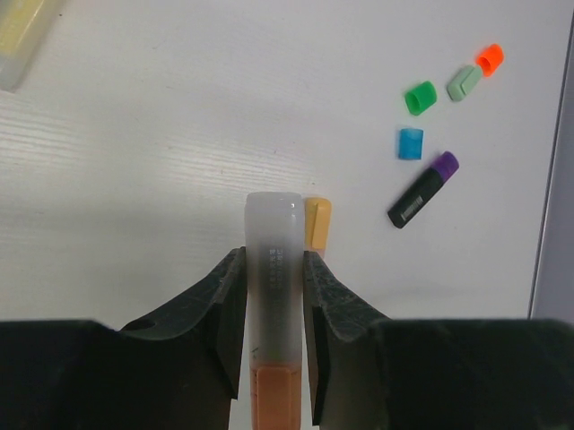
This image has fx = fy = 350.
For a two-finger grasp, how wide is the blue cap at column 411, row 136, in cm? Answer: 2.4 cm, roughly.
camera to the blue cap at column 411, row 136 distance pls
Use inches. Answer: 14.0 in or so.
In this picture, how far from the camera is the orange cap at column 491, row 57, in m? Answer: The camera is 0.409 m from the orange cap at column 491, row 57.
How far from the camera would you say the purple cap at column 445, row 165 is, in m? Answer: The depth is 0.379 m.
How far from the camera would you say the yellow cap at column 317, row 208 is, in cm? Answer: Maybe 30.5 cm.
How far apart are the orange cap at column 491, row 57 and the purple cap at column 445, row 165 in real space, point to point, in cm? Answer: Estimated: 15.2 cm.
